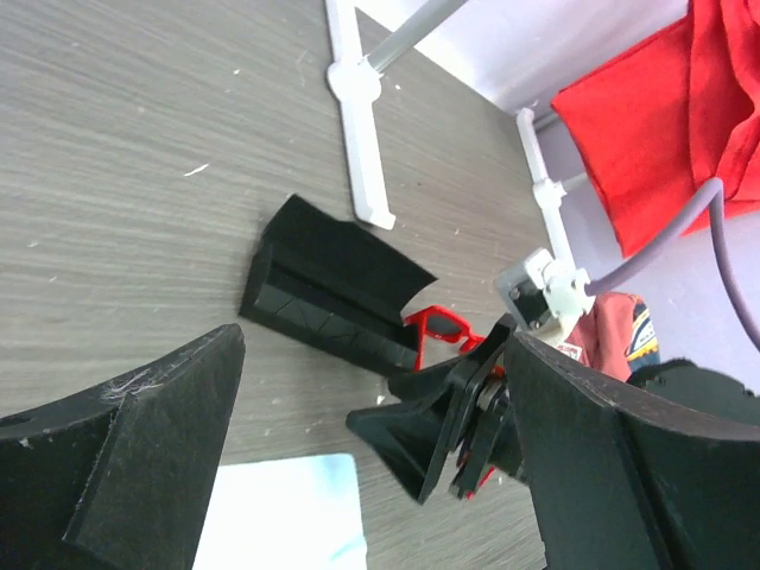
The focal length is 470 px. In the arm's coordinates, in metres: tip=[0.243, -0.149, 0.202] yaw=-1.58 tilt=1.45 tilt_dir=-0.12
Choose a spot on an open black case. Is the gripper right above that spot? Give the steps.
Open black case: pixel (330, 285)
Spot straight below the gripper: (151, 432)
Error right in the picture ≈ 0.108 m
Error up in the picture ≈ 0.135 m
Picture right, in the arm's axes = (cos(yaw), sin(yaw)) = (cos(-1.58), sin(-1.58)) = (-0.009, -1.000)
Picture up, in the arm's axes = (-sin(yaw), cos(yaw)) = (1.000, -0.009)
Move = error right × picture right + error up × picture up = 0.108 × (-0.009, -1.000) + 0.135 × (1.000, -0.009) = (0.134, -0.109) m
Goal = tip + move = (0.243, -0.149) + (0.134, -0.109) = (0.377, -0.258) m
Length of the move = √(0.134² + (-0.109)²) = 0.173 m
Lined up (within 0.02 m)? 0.173 ≥ 0.02, so no
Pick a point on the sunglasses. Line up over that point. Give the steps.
Sunglasses: pixel (444, 327)
Spot straight below the gripper: (151, 432)
Error right in the picture ≈ 0.244 m
Error up in the picture ≈ 0.137 m
Picture right, in the arm's axes = (cos(yaw), sin(yaw)) = (cos(-1.58), sin(-1.58)) = (-0.009, -1.000)
Picture up, in the arm's axes = (-sin(yaw), cos(yaw)) = (1.000, -0.009)
Move = error right × picture right + error up × picture up = 0.244 × (-0.009, -1.000) + 0.137 × (1.000, -0.009) = (0.135, -0.245) m
Goal = tip + move = (0.243, -0.149) + (0.135, -0.245) = (0.378, -0.394) m
Length of the move = √(0.135² + (-0.245)²) = 0.280 m
Lined up to begin with (within 0.02 m)? 0.280 ≥ 0.02, so no
